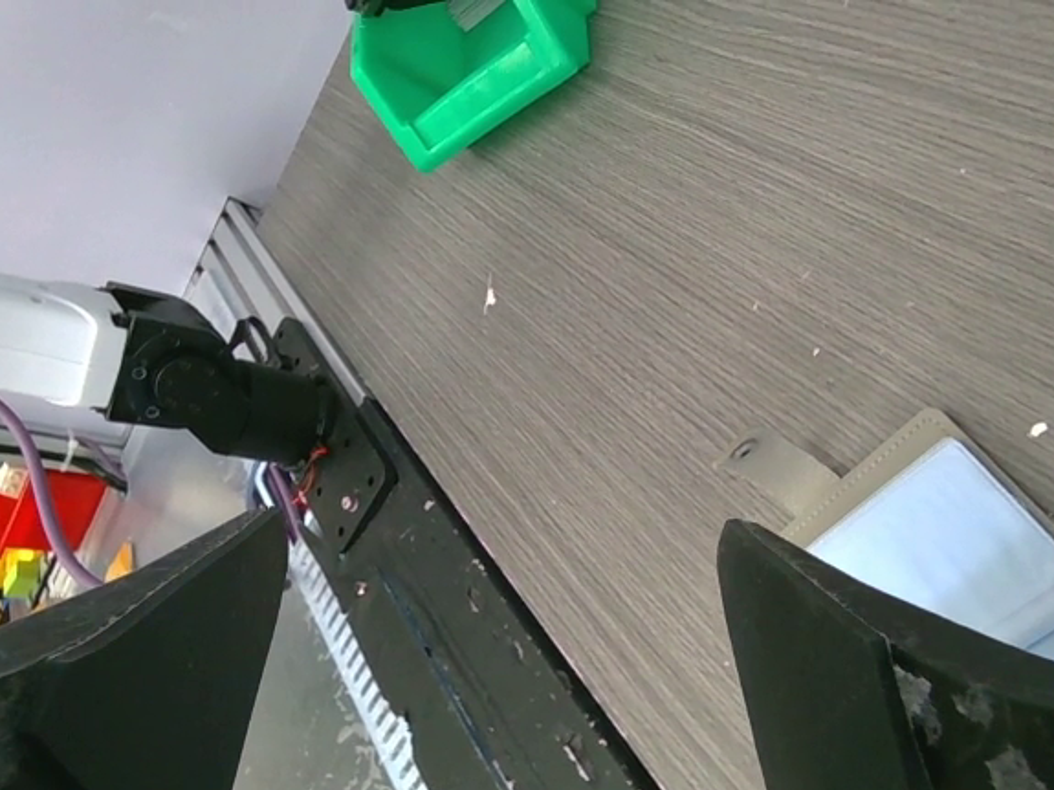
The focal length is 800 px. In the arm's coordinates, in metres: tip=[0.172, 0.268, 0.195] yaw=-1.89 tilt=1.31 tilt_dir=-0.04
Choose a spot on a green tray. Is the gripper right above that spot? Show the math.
Green tray: pixel (503, 74)
Where the gripper would land: (874, 608)
Gap right in the picture ≈ -0.130 m
Gap up in the picture ≈ 0.276 m
Picture right, in the arm's axes = (cos(yaw), sin(yaw)) = (cos(-1.89), sin(-1.89)) = (-0.314, -0.949)
Picture up, in the arm's axes = (-sin(yaw), cos(yaw)) = (0.949, -0.314)
Move = gap right × picture right + gap up × picture up = -0.130 × (-0.314, -0.949) + 0.276 × (0.949, -0.314) = (0.303, 0.037) m
Goal = tip + move = (0.172, 0.268) + (0.303, 0.037) = (0.475, 0.305) m
Distance to move = √(0.303² + 0.037²) = 0.305 m
Lined up (within 0.02 m)? 0.305 ≥ 0.02, so no
